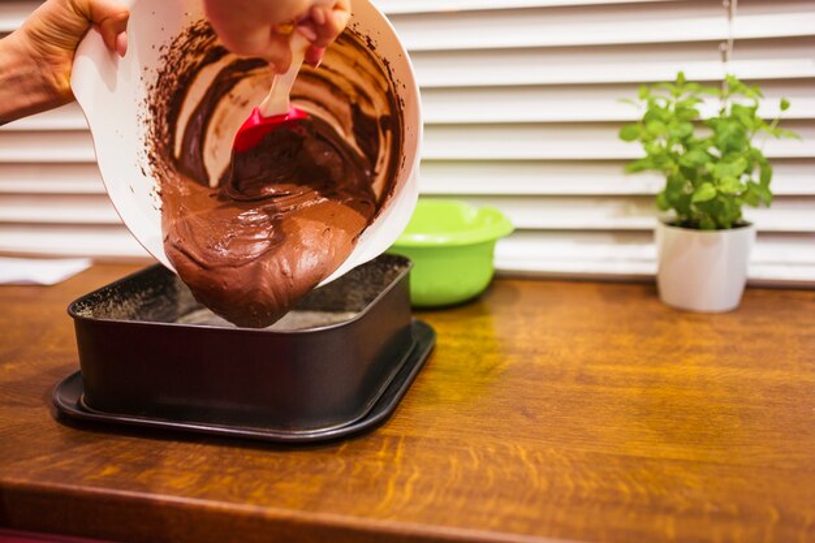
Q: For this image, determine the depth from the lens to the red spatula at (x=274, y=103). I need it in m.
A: 1.025 m.
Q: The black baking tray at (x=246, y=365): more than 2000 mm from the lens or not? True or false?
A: False.
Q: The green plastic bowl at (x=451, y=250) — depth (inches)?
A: 47.0 in.
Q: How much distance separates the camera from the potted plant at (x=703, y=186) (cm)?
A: 112.3 cm.
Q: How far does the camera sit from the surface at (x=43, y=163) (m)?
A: 1.452 m.
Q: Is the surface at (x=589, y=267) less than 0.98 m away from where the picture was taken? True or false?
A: False.
